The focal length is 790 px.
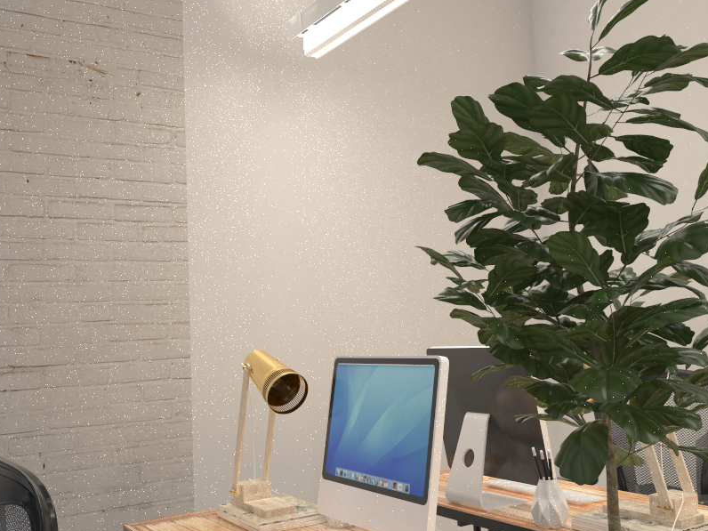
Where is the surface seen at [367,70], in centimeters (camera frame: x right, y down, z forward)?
(7, -91, 369)

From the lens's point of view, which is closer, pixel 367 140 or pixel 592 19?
pixel 592 19

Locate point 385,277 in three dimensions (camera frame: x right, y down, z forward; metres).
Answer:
(0.15, 0.06, 3.63)

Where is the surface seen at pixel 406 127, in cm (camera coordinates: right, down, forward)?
(25, -66, 377)

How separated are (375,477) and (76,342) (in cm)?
147

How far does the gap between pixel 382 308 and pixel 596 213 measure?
2585mm

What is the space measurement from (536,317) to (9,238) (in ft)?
7.22

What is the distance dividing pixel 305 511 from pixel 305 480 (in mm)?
1054

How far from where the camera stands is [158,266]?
10.1 ft

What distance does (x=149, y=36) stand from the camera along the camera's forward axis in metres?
3.15

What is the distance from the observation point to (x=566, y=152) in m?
4.07

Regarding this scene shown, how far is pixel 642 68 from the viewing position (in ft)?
3.63

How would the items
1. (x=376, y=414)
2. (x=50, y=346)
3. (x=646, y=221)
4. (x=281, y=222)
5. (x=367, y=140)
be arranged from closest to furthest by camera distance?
(x=646, y=221)
(x=376, y=414)
(x=50, y=346)
(x=281, y=222)
(x=367, y=140)

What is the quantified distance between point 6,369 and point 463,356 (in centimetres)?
157

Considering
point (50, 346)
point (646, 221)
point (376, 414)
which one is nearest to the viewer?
point (646, 221)

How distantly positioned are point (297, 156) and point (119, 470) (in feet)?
4.82

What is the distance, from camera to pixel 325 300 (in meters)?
3.45

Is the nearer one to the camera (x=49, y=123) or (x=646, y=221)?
(x=646, y=221)

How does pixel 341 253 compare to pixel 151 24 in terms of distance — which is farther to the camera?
pixel 341 253

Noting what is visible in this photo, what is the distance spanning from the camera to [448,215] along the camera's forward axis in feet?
3.66

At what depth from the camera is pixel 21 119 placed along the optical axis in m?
2.87

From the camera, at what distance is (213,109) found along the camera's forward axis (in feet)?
10.7

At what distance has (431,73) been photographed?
389cm
